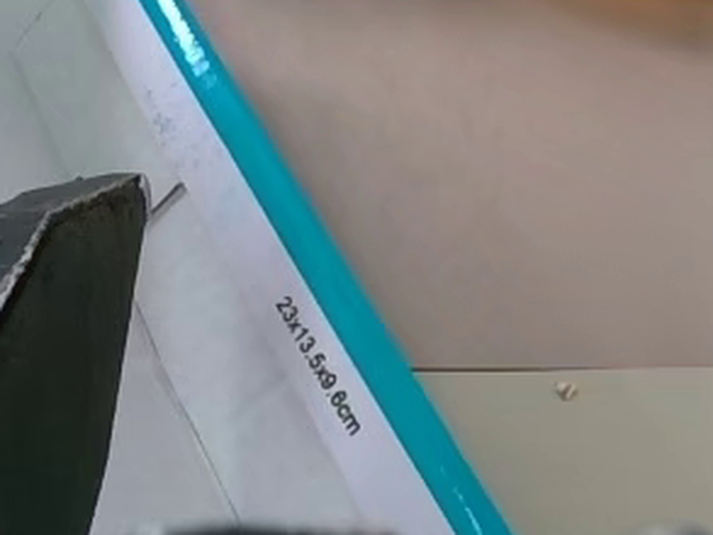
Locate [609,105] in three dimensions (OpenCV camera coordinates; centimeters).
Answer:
(7.1, -4.6, 26.6)

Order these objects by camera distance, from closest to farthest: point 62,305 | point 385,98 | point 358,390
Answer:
point 62,305 → point 358,390 → point 385,98

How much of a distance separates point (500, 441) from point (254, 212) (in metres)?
0.071

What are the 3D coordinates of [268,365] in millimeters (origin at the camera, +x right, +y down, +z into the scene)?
(-16, 18, 182)

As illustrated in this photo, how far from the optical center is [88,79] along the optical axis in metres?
0.224

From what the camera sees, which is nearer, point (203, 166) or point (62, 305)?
point (62, 305)

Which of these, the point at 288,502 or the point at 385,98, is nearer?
the point at 288,502

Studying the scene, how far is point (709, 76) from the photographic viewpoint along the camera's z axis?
0.904 ft

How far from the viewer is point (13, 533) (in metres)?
0.066

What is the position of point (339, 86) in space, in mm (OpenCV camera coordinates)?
(-5, -50, 260)

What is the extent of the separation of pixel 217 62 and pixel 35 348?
14.3 cm

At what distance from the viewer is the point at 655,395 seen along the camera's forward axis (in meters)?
0.216

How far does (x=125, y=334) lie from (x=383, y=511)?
79 millimetres

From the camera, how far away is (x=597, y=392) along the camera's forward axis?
0.215 meters

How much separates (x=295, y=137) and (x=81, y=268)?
170 mm

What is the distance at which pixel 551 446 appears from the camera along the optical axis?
0.679 ft

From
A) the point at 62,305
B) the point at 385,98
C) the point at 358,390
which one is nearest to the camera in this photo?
the point at 62,305

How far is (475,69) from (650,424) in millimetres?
111

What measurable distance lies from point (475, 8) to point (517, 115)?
4.4cm

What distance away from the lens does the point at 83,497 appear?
81mm

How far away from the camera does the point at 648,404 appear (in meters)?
0.215

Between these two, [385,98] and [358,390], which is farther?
[385,98]

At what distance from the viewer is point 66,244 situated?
3.02 inches
